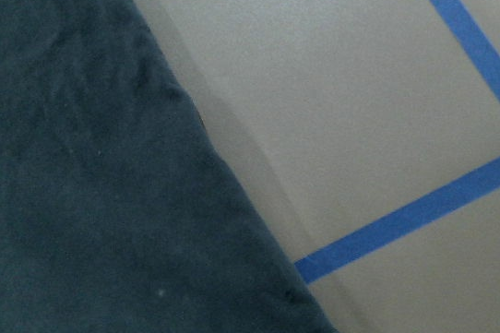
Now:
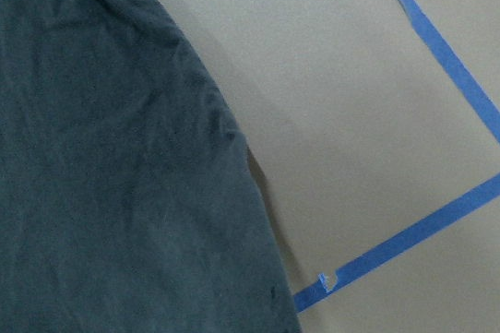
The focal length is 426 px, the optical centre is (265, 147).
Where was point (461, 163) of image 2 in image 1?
[453, 137]
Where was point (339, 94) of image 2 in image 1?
[297, 40]
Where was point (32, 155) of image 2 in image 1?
out of view
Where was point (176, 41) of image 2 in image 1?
out of view
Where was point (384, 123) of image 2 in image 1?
[352, 79]
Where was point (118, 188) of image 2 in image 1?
[7, 148]
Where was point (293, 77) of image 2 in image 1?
[241, 16]
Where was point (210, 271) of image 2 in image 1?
[104, 263]
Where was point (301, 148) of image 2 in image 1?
[241, 108]
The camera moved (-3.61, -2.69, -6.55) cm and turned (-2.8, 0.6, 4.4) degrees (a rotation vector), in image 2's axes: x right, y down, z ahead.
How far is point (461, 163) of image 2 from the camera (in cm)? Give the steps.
Same point in image 1: (453, 137)
Lens distortion: small
With the camera's turn undone = (453, 137) rotated by (2.8, -0.6, -4.4) degrees = (446, 102)
Shift in y = 102 - 163 = -61 px
Pixels from centre = 102 - 147 = -45 px
Depth = (focal length × move down - pixels from centre × move ahead) / shift = (426 × (-2.69) - (-45) × (-6.55)) / (-61) = (-1145.94 - 294.75) / (-61) = -1440.69 / (-61) = 23.6 cm
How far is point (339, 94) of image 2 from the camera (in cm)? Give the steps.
Same point in image 1: (297, 40)
Lens distortion: small
With the camera's turn undone = (297, 40) rotated by (2.8, -0.6, -4.4) degrees = (284, 16)
Shift in y = 16 - 94 = -78 px
Pixels from centre = 16 - 147 = -131 px
Depth = (focal length × move down - pixels from centre × move ahead) / shift = (426 × (-2.69) - (-131) × (-6.55)) / (-78) = (-1145.94 - 858.05) / (-78) = -2003.99 / (-78) = 25.7 cm
